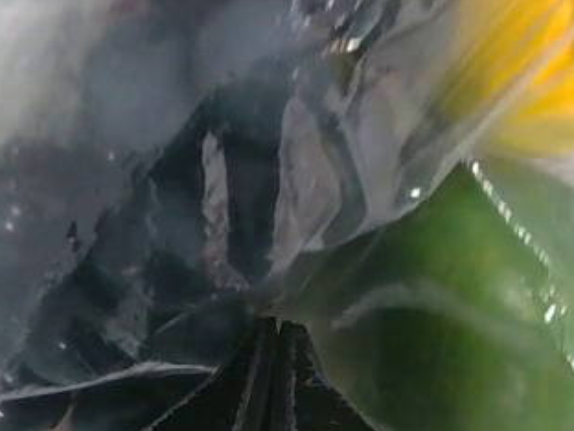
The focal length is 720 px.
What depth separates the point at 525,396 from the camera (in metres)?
0.133

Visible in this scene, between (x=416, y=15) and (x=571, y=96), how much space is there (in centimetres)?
3.2

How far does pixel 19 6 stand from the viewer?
0.376ft

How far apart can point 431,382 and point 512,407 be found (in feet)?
0.052

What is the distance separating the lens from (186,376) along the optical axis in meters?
0.121

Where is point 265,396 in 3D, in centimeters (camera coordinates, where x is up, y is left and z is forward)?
(-2.6, 0.3, 10.2)

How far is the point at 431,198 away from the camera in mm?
140

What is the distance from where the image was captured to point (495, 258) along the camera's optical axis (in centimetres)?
13.5

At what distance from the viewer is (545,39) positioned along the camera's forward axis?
0.118 meters

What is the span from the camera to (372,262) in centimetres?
14.2

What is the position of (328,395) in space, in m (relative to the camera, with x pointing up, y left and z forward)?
(-0.025, -0.006, 0.101)

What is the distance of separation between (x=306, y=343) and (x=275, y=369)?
0.014 m

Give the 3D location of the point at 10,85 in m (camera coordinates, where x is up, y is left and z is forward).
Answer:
(0.021, 0.044, 0.117)

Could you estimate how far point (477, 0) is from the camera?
0.117 meters

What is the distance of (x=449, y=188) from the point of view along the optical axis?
0.140 metres
